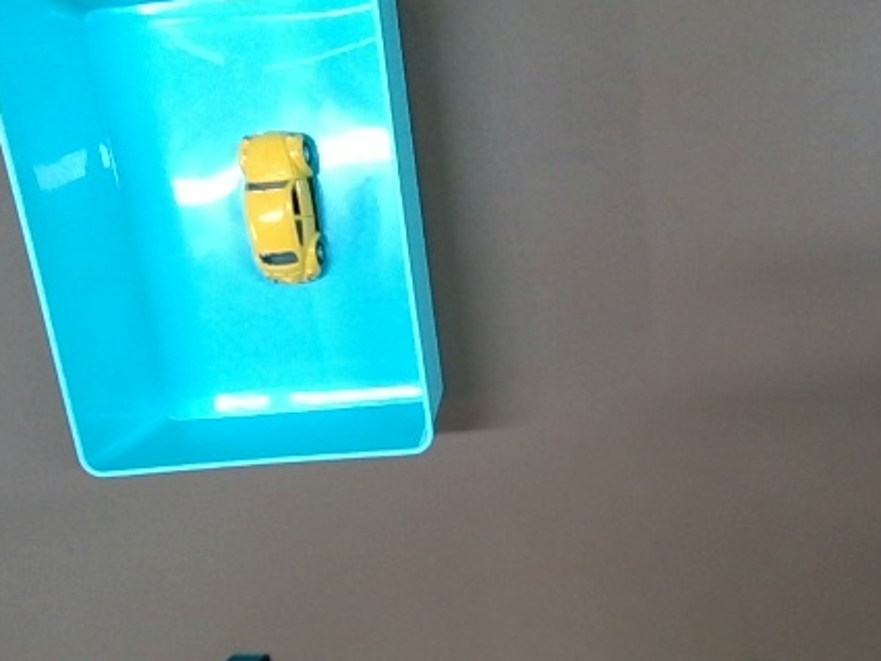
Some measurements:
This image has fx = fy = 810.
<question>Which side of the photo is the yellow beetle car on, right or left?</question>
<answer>left</answer>
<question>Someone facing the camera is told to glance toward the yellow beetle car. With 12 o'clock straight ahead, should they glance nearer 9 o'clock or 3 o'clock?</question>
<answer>3 o'clock</answer>
